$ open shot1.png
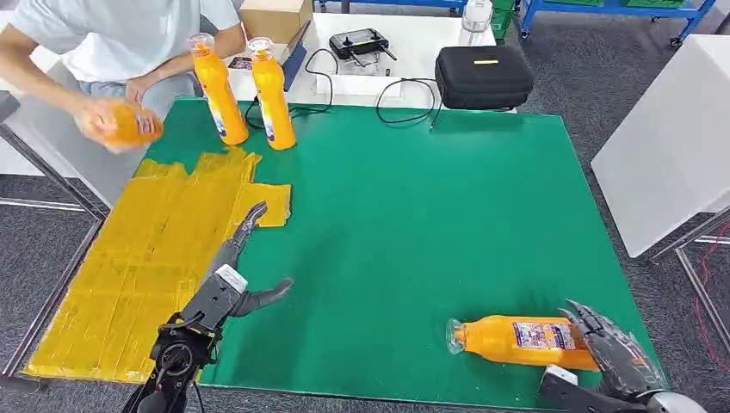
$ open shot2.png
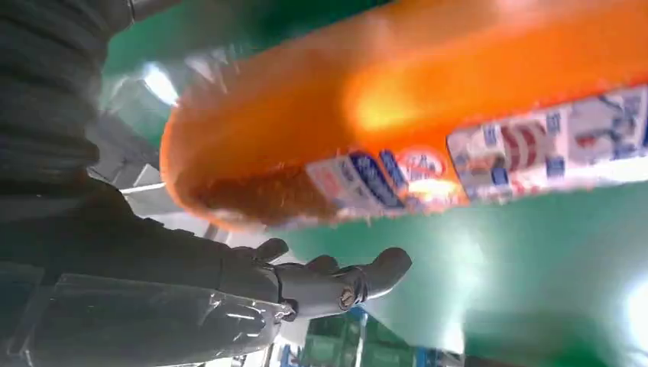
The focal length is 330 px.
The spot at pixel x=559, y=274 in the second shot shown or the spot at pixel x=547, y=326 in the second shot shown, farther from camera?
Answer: The spot at pixel x=547, y=326 in the second shot shown is further.
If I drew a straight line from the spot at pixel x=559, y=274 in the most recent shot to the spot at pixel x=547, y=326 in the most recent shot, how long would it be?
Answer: About 0.18 m apart.
